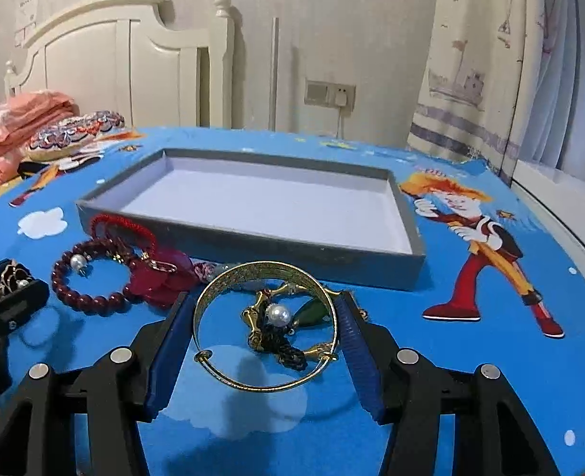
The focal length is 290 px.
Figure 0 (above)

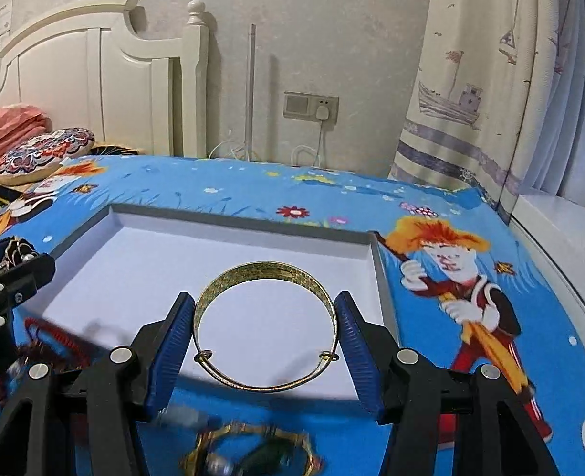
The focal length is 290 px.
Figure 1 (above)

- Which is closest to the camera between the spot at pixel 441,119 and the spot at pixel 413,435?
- the spot at pixel 413,435
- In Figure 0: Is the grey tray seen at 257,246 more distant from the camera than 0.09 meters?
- yes
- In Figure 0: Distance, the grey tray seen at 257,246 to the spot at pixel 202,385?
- 0.100 meters
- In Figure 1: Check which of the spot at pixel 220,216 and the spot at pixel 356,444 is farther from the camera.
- the spot at pixel 220,216
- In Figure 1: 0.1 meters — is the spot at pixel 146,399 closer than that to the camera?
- yes
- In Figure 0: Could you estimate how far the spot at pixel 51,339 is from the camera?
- 0.131 meters
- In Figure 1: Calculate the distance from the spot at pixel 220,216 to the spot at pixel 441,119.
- 0.555 meters
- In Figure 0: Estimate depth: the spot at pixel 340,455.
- 0.108 meters
